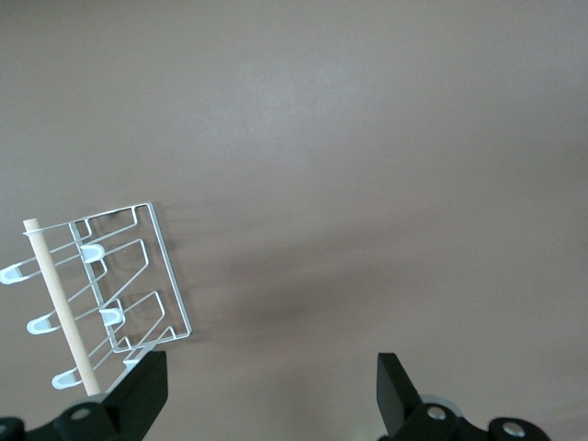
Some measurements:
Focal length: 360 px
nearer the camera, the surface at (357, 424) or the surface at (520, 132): The surface at (520, 132)
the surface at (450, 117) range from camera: 21.1 inches
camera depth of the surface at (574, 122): 21.1 inches
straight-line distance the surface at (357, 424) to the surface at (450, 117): 21.1 inches
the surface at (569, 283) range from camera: 22.8 inches
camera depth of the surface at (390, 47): 20.4 inches
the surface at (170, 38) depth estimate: 20.3 inches
